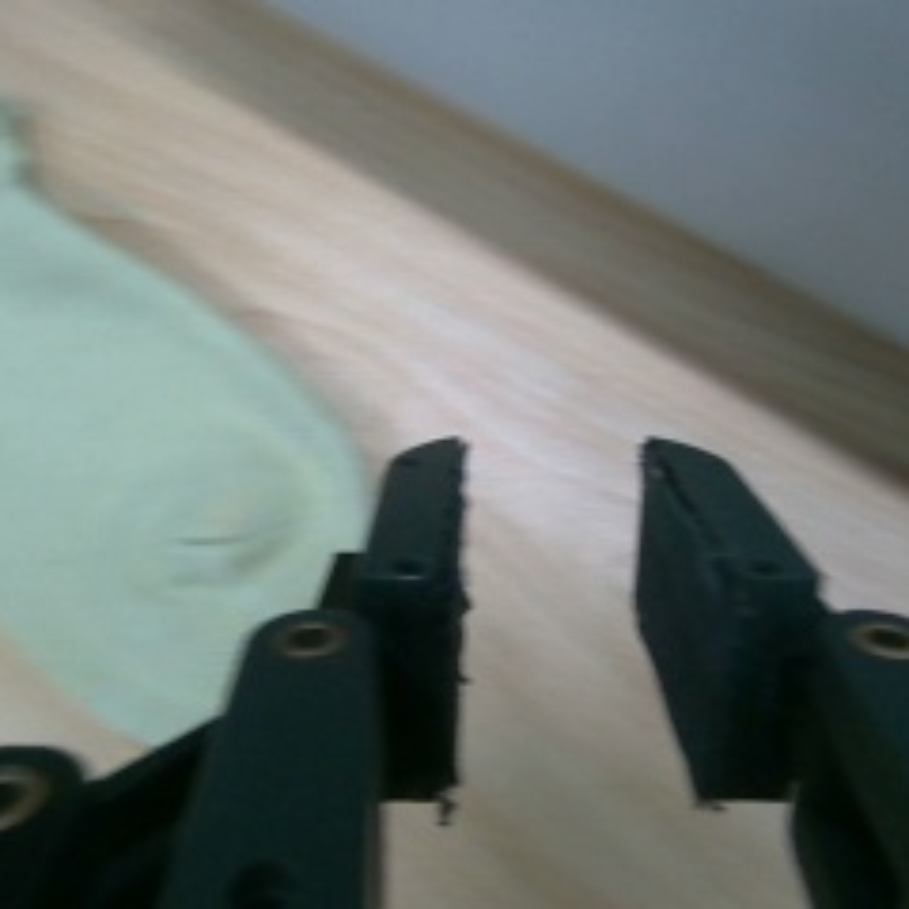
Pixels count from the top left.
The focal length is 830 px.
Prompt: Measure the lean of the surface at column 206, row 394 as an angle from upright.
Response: 90 degrees

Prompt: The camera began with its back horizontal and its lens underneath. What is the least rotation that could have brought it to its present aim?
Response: 22 degrees

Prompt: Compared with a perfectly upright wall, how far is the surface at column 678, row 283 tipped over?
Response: 90 degrees

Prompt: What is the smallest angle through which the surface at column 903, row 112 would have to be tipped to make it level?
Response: 83 degrees

